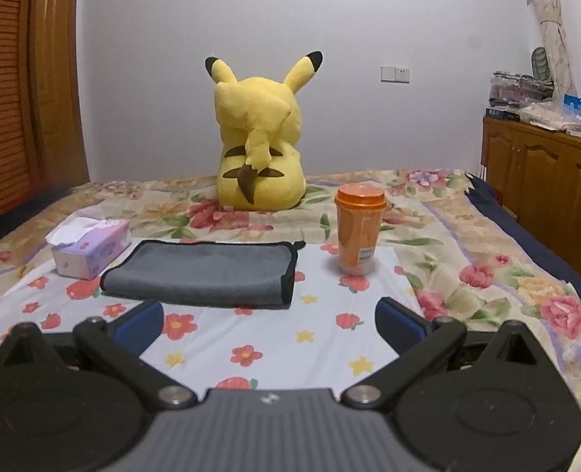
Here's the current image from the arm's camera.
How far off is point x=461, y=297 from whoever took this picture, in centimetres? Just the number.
45.5
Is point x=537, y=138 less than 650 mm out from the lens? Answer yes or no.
No
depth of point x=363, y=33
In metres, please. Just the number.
1.485
